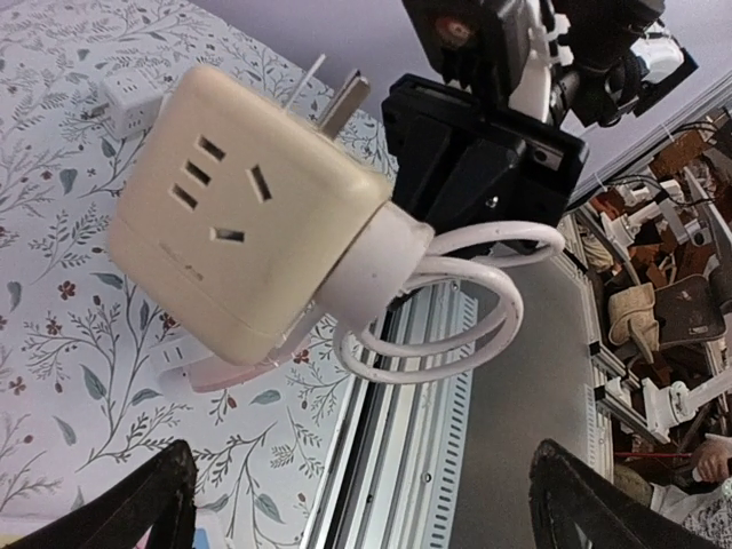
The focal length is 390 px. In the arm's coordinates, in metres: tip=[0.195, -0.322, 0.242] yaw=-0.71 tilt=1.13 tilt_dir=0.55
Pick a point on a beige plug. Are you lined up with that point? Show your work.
Beige plug: at (243, 206)
Where the gripper would land if lowered straight down: (194, 480)
Error right in the picture ≈ -0.048 m, ignoring height (the point only appears right of the landing spot because of the viewpoint)
Error up in the picture ≈ 0.045 m
Picture right, in the arm's axes = (cos(yaw), sin(yaw)) = (cos(-0.71), sin(-0.71)) = (0.758, -0.652)
Picture up, in the arm's axes = (-sin(yaw), cos(yaw)) = (0.652, 0.758)
Move = error right · picture right + error up · picture up = -0.048 · (0.758, -0.652) + 0.045 · (0.652, 0.758) = (-0.007, 0.065) m
New position = tip + move = (0.195, -0.322) + (-0.007, 0.065) = (0.188, -0.257) m
Length of the move = √((-0.007)² + 0.065²) = 0.065 m
Lined up (within 0.02 m)? 0.065 ≥ 0.02, so no
